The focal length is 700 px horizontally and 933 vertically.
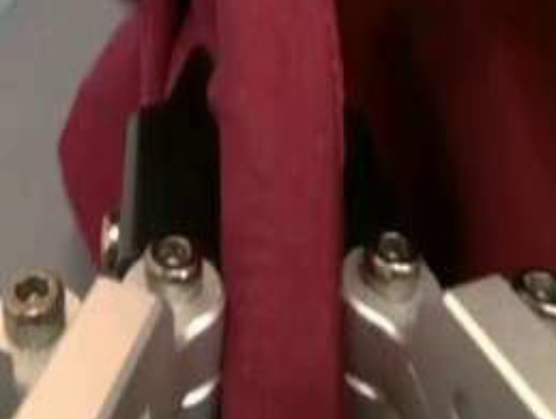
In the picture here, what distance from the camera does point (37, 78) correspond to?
634 mm

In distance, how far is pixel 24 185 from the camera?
0.575 meters

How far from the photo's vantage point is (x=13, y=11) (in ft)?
2.233

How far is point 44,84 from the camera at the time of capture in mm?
630

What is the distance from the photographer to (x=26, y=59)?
2.116 ft
